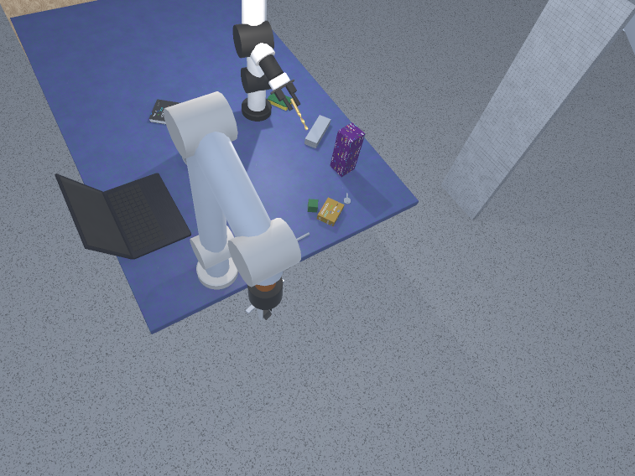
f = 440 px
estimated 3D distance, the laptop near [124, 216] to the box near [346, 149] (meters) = 0.83
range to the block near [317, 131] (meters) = 1.84
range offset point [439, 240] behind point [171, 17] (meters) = 0.65
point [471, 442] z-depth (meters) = 2.21
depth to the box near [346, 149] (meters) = 1.64
